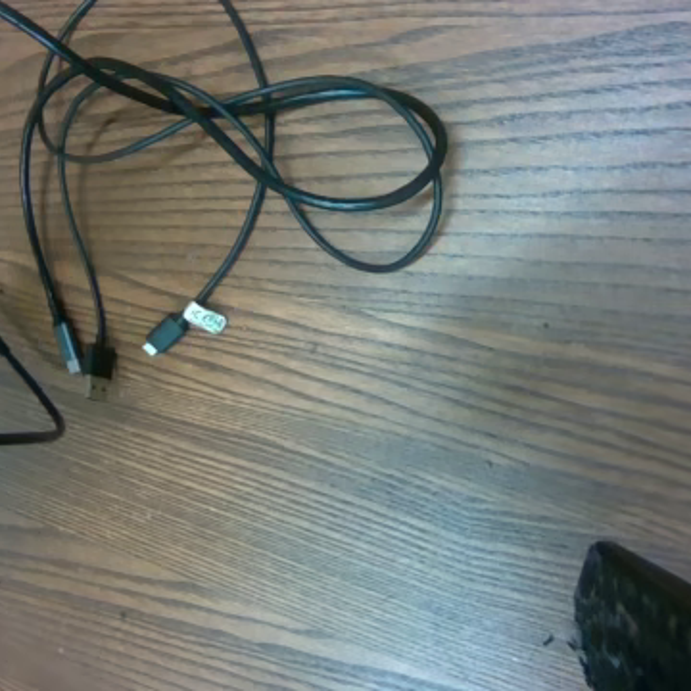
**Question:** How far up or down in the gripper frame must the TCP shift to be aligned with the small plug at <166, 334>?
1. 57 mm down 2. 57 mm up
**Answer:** 1.

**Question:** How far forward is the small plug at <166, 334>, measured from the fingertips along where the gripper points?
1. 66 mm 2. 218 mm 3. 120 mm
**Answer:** 2.

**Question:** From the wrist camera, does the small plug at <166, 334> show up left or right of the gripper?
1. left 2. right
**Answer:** 1.

